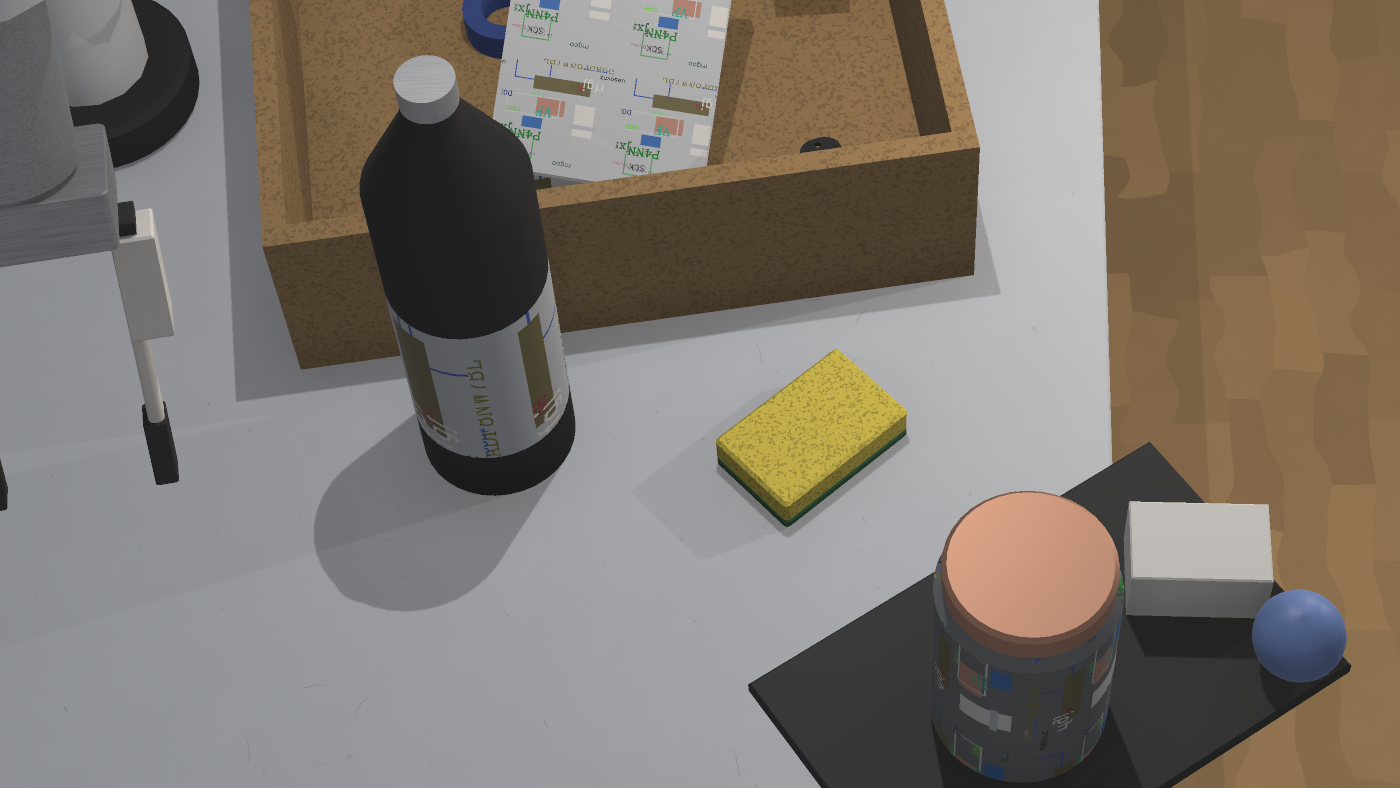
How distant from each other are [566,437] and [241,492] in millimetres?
189

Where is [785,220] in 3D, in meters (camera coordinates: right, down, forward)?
(0.048, -0.098, 1.549)

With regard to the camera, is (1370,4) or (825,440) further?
(1370,4)

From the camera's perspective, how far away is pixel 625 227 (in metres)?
1.535

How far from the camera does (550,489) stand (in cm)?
155.1

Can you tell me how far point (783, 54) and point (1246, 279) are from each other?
991 mm

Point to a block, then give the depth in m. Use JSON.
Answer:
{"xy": [1197, 559], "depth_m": 1.185}

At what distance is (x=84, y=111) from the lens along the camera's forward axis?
5.512 feet

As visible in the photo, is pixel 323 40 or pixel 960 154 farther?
pixel 323 40

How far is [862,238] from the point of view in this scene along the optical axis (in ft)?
5.161

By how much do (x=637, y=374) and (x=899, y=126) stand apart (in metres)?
0.237

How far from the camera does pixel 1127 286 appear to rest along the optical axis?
258.9cm

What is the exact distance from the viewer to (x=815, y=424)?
5.039 feet

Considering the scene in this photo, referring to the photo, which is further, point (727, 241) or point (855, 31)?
point (855, 31)

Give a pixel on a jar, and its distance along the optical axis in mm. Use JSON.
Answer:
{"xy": [1024, 636], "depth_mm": 1065}

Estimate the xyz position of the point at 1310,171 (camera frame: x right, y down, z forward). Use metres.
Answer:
(0.591, -0.215, 2.652)

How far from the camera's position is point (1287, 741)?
2.318 meters

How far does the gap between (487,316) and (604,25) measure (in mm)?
262

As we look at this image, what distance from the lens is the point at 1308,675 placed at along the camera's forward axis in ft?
3.820
